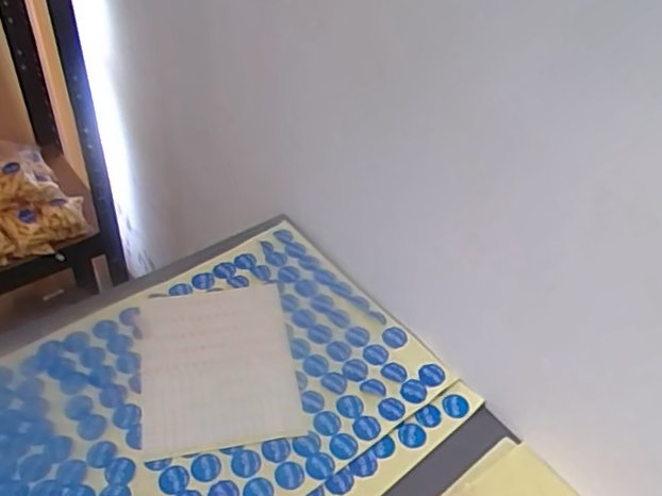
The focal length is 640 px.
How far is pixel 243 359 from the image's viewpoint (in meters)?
0.709

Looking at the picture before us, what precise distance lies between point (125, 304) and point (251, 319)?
14.8 cm

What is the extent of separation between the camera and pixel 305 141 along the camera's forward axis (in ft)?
4.308

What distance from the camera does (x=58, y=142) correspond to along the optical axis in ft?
3.736

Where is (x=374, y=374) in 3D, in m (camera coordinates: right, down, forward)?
(0.047, 0.139, 0.707)

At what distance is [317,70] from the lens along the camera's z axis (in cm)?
118.7

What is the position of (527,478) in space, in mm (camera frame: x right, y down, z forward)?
(194, 228, 635)

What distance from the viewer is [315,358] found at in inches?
28.17

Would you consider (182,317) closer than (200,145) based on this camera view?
Yes

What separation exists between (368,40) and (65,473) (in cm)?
78.0

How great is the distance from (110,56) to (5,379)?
70.7 cm

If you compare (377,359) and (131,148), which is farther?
(131,148)

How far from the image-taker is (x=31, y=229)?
99.8 cm

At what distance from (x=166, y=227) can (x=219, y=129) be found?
30.3 cm

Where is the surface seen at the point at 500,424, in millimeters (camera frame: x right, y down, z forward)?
(179, 185, 676)

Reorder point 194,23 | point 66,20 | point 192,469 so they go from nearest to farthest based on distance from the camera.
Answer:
point 192,469 < point 66,20 < point 194,23

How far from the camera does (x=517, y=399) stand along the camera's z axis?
0.671 meters

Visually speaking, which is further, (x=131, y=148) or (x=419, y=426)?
(x=131, y=148)

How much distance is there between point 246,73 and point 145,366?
2.136 feet

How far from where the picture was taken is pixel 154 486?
60.2cm

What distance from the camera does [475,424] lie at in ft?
2.208

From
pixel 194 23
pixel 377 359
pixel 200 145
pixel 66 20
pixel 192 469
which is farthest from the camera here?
pixel 200 145

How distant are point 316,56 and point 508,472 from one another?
0.802 metres
